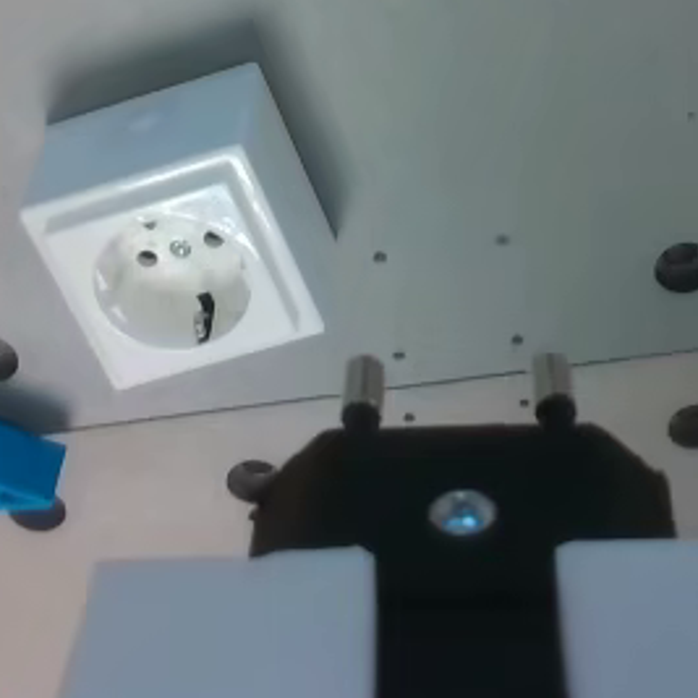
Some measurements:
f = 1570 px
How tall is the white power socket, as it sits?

4.8 cm

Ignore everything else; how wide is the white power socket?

6.9 cm

